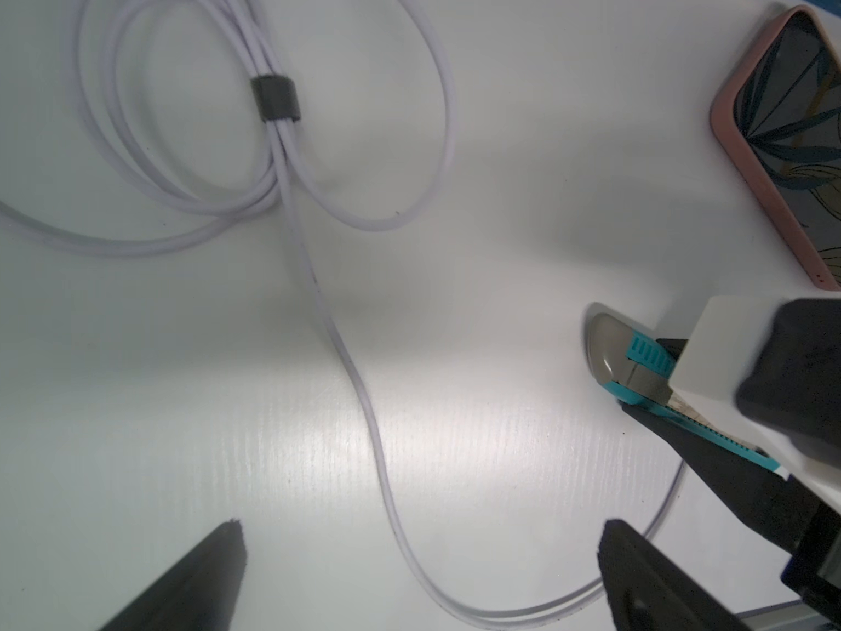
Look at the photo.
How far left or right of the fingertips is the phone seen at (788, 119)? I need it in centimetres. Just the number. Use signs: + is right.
+20.0
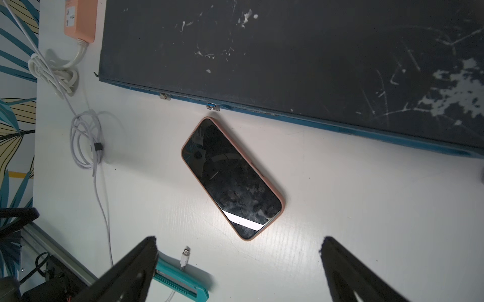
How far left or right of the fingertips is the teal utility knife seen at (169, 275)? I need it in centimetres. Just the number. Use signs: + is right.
-10.8
